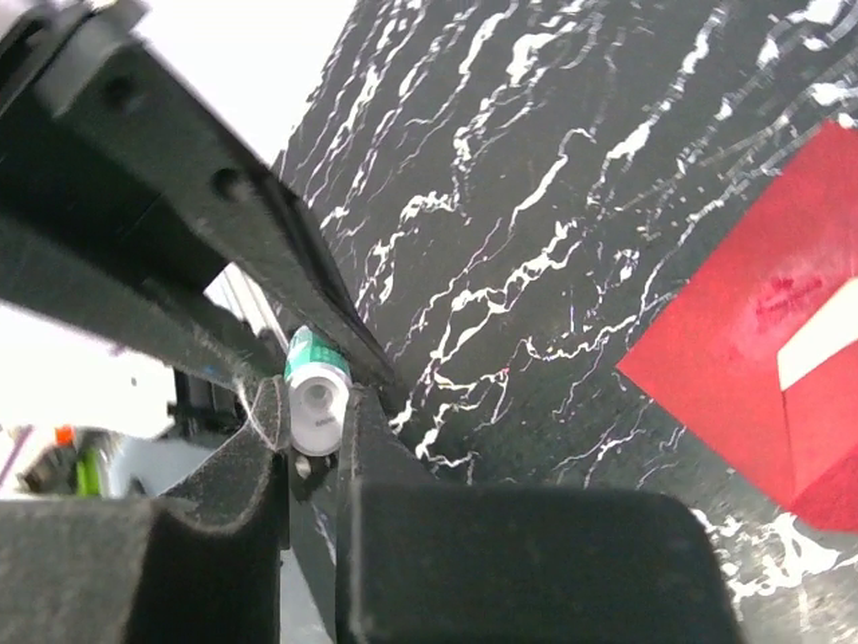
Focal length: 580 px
How far does the hand need to go straight ahead to be even with the envelope (cm)?
=> About 9.1 centimetres
In the left-right direction, how far is the envelope from the fingers (cm)?
=> Right 22.3 centimetres
